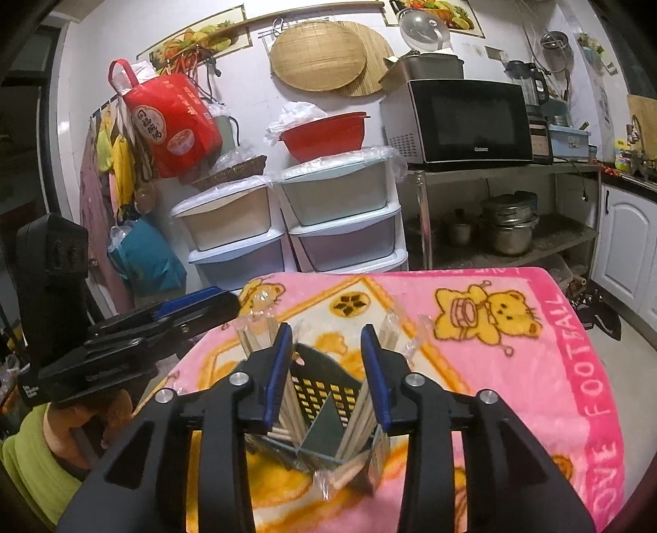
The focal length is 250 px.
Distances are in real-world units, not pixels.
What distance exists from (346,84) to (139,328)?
1.051 meters

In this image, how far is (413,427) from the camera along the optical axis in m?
0.064

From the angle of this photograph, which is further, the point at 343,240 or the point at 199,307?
the point at 343,240

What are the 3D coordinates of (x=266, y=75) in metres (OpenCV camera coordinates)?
(-0.242, -0.794, 0.782)

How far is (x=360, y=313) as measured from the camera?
498mm

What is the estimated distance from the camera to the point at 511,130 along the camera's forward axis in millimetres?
521

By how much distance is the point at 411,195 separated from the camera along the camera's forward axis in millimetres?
1006

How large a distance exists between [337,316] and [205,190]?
1.860ft

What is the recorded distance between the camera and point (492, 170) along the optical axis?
60.5 cm

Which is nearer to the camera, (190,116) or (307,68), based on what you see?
(190,116)

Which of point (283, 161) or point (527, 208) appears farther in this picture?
point (283, 161)

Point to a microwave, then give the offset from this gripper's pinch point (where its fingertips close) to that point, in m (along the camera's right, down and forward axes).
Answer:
(459, 124), offset (0.382, -0.456, 0.431)

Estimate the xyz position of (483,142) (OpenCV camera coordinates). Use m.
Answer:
(0.462, -0.376, 0.566)

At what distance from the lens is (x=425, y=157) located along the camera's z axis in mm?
627

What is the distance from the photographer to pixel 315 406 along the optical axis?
250 mm

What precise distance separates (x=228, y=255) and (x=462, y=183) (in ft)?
3.409

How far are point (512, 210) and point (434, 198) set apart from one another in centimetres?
38.9

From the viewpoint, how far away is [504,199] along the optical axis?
0.797 metres
